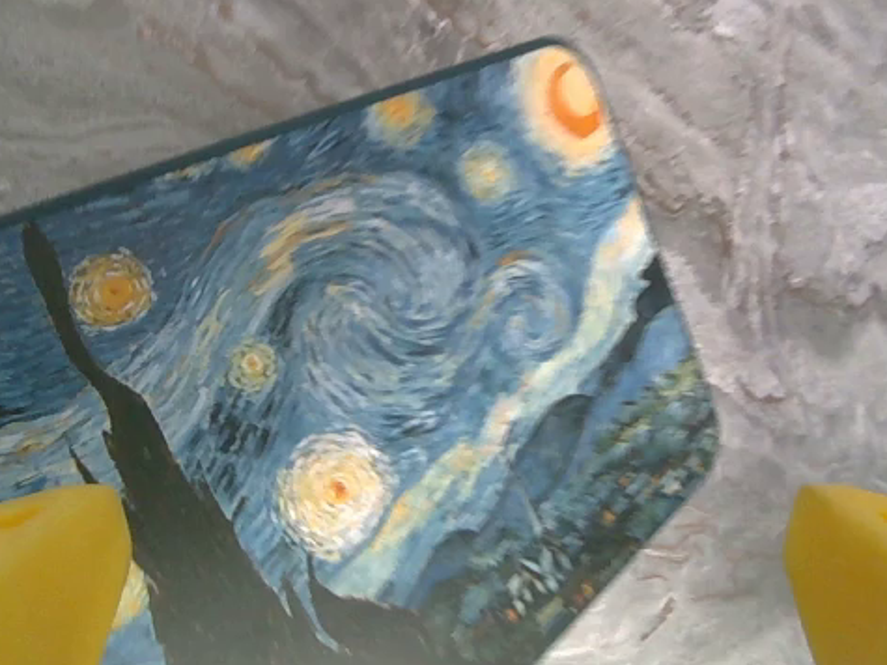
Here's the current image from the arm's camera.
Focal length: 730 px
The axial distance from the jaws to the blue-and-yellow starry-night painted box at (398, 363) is 6 centimeters.
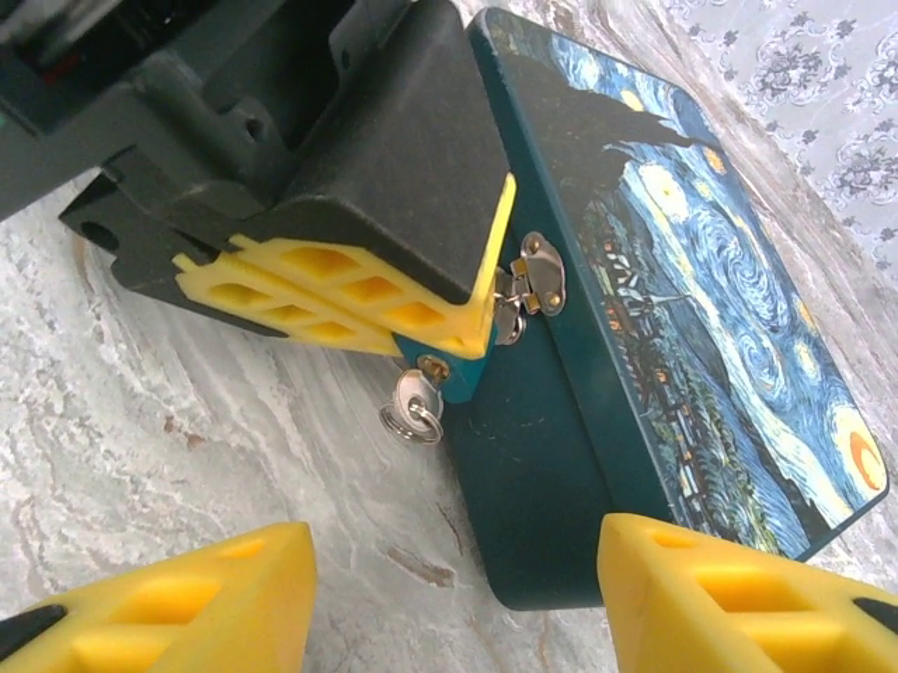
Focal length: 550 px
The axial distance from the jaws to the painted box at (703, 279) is 9 centimeters.
